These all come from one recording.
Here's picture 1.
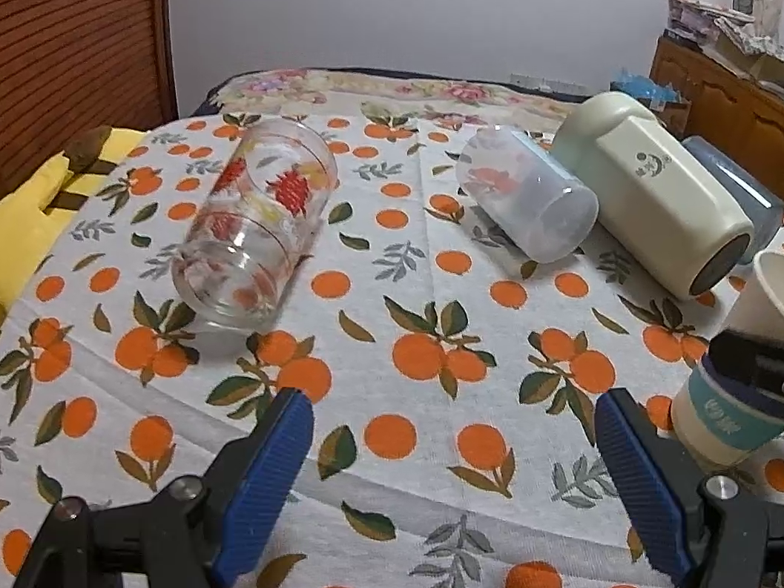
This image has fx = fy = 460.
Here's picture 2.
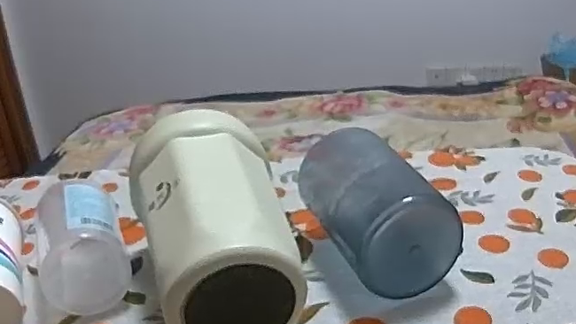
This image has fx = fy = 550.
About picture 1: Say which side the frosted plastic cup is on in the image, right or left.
Right.
